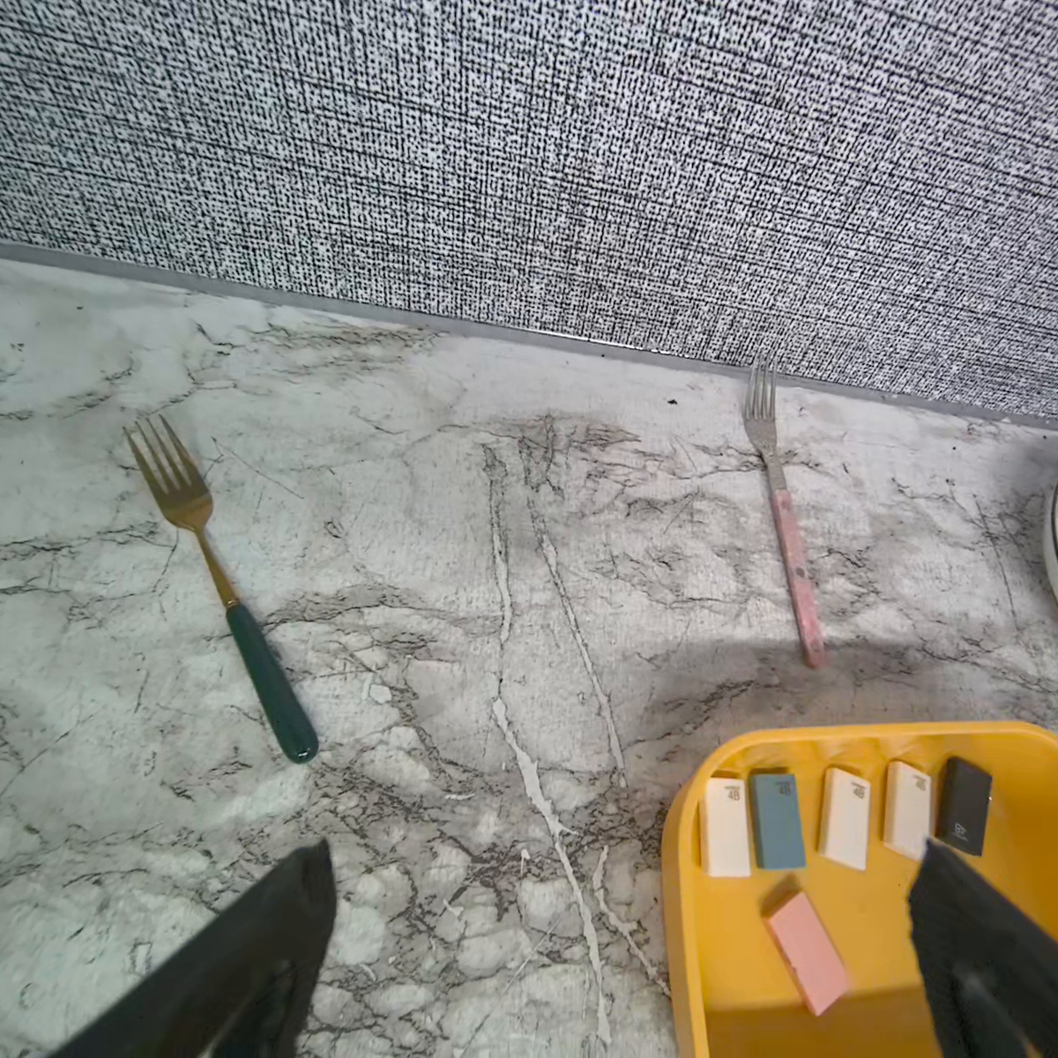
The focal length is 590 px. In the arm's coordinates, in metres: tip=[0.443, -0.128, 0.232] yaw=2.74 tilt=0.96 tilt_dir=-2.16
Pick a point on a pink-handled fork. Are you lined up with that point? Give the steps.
Pink-handled fork: pixel (758, 406)
Where the gripper would land if lowered straight down: (493, 866)
Offset right in the picture ≈ 0.168 m
Offset up in the picture ≈ 0.281 m
Picture right, in the arm's axes = (cos(yaw), sin(yaw)) = (cos(2.74), sin(2.74)) = (-0.920, 0.391)
Picture up, in the arm's axes = (-sin(yaw), cos(yaw)) = (-0.391, -0.920)
Move = offset right * picture right + offset up * picture up = 0.168 * (-0.920, 0.391) + 0.281 * (-0.391, -0.920) = (-0.264, -0.193) m
Goal = tip + move = (0.443, -0.128) + (-0.264, -0.193) = (0.179, -0.321) m
Distance to move = sqrt((-0.264)^2 + (-0.193)^2) = 0.327 m
Lined up (within 0.02 m)? 0.327 >= 0.02, so no
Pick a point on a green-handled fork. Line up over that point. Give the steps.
Green-handled fork: pixel (170, 468)
Where the gripper would land if lowered straight down: (493, 866)
Offset right in the picture ≈ -0.189 m
Offset up in the picture ≈ 0.182 m
Picture right, in the arm's axes = (cos(yaw), sin(yaw)) = (cos(2.74), sin(2.74)) = (-0.920, 0.391)
Picture up, in the arm's axes = (-sin(yaw), cos(yaw)) = (-0.391, -0.920)
Move = offset right * picture right + offset up * picture up = -0.189 * (-0.920, 0.391) + 0.182 * (-0.391, -0.920) = (0.103, -0.241) m
Goal = tip + move = (0.443, -0.128) + (0.103, -0.241) = (0.546, -0.369) m
Distance to move = sqrt(0.103^2 + (-0.241)^2) = 0.262 m
Lined up before the move (within 0.02 m)? 0.262 >= 0.02, so no
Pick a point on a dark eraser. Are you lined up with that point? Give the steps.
Dark eraser: pixel (964, 806)
Where the gripper would land if lowered straight down: (493, 866)
Offset right in the picture ≈ 0.264 m
Offset up in the picture ≈ 0.027 m
Picture right, in the arm's axes = (cos(yaw), sin(yaw)) = (cos(2.74), sin(2.74)) = (-0.920, 0.391)
Picture up, in the arm's axes = (-sin(yaw), cos(yaw)) = (-0.391, -0.920)
Move = offset right * picture right + offset up * picture up = 0.264 * (-0.920, 0.391) + 0.027 * (-0.391, -0.920) = (-0.253, 0.078) m
Goal = tip + move = (0.443, -0.128) + (-0.253, 0.078) = (0.190, -0.050) m
Distance to move = sqrt((-0.253)^2 + 0.078^2) = 0.265 m
Lined up (within 0.02 m)? 0.265 >= 0.02, so no
